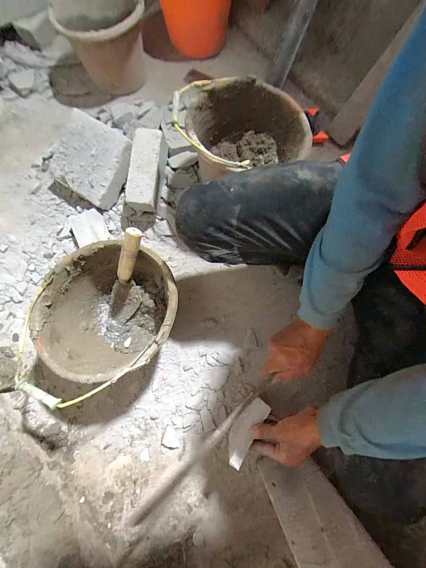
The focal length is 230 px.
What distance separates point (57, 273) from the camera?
1.530ft

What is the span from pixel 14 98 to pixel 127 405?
1168 mm

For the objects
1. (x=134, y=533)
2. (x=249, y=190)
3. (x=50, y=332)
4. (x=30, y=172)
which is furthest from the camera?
(x=30, y=172)

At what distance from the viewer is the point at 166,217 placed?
0.70 meters

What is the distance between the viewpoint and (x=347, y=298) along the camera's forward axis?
14.54 inches

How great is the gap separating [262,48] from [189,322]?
134.3 centimetres

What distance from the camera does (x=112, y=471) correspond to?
54.3 centimetres

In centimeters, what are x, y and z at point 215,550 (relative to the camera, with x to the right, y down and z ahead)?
(0.6, 58.5, 50.7)

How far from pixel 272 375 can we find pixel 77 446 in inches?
20.15

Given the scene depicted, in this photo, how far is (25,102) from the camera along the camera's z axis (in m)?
0.86

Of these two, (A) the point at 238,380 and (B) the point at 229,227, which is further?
(A) the point at 238,380

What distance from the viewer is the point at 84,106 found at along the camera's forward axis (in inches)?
34.18

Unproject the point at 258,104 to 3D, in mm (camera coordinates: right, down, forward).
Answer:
(117, -467, 600)

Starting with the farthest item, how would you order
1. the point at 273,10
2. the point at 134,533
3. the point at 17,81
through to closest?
the point at 273,10 → the point at 17,81 → the point at 134,533

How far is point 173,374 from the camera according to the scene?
1.972ft

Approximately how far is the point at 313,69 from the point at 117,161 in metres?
0.85

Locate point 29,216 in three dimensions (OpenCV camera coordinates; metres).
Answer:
(-0.575, -0.210, 0.723)

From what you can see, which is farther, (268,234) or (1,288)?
(1,288)

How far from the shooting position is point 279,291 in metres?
0.67

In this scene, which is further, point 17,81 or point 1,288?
point 17,81

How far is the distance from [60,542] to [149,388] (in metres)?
0.31

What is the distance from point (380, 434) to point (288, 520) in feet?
0.81

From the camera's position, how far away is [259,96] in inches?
23.25
